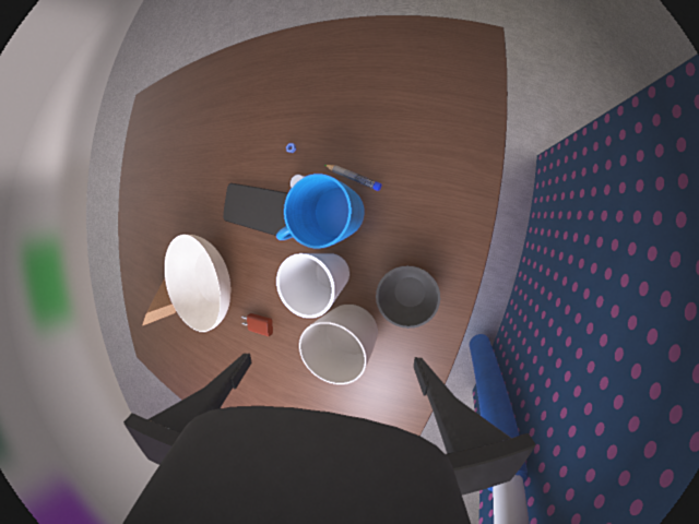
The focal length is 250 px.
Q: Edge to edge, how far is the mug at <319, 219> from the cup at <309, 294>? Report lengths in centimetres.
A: 0.8cm
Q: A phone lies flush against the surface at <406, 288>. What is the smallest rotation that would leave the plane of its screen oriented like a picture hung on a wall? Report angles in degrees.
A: 90°
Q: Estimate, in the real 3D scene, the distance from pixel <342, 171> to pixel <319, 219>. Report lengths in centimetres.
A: 7.3cm
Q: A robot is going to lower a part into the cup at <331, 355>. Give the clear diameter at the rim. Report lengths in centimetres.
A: 8.5cm
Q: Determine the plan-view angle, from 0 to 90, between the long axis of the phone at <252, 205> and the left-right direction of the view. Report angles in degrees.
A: 13°
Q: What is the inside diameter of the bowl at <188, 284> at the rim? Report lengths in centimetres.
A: 18.0cm
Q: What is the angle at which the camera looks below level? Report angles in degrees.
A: 68°
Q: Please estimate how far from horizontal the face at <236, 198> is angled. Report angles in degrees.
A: 0°
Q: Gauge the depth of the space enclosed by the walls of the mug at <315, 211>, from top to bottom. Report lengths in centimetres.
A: 6.7cm
